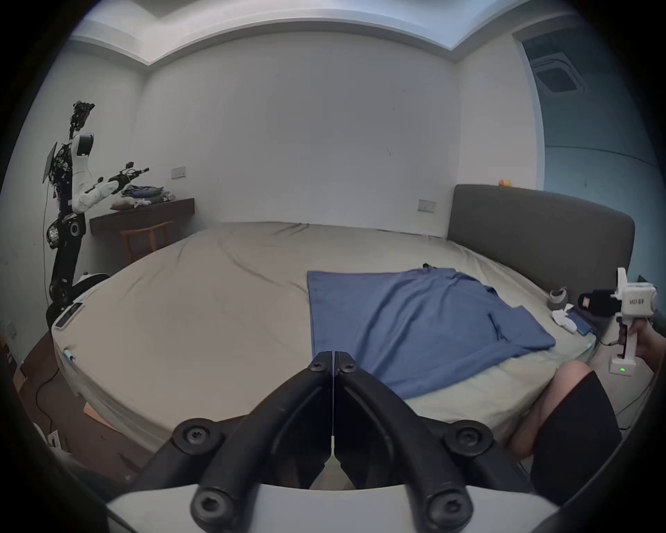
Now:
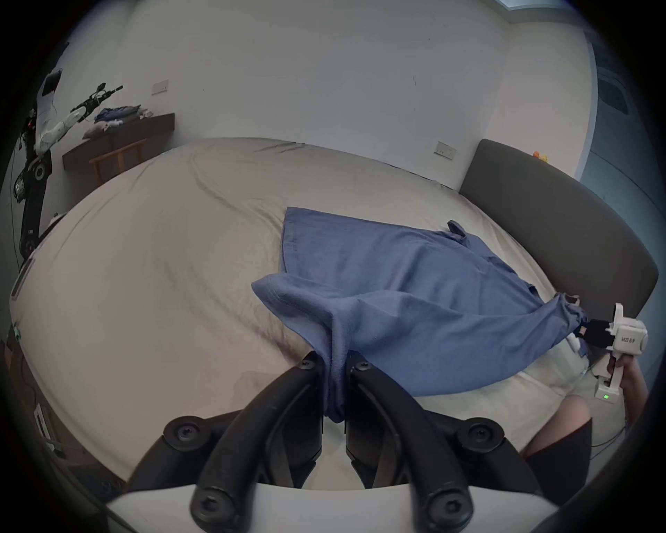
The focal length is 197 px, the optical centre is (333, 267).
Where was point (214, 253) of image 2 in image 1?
[267, 309]
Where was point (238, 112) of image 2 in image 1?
[250, 200]
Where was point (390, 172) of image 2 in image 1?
[382, 237]
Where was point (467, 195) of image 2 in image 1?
[453, 238]
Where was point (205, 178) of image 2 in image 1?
[240, 260]
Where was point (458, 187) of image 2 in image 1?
[445, 234]
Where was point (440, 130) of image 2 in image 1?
[418, 189]
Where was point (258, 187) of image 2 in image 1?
[283, 265]
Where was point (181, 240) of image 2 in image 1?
[239, 302]
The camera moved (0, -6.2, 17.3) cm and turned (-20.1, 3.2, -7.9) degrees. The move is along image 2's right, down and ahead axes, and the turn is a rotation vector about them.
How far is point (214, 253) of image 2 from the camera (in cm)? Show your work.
In image 1: (267, 309)
Lens distortion: too large to triangulate
Depth ~ 27.3 cm
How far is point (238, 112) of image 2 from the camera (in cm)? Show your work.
In image 1: (250, 200)
Lens distortion: too large to triangulate
Depth ~ 92.5 cm
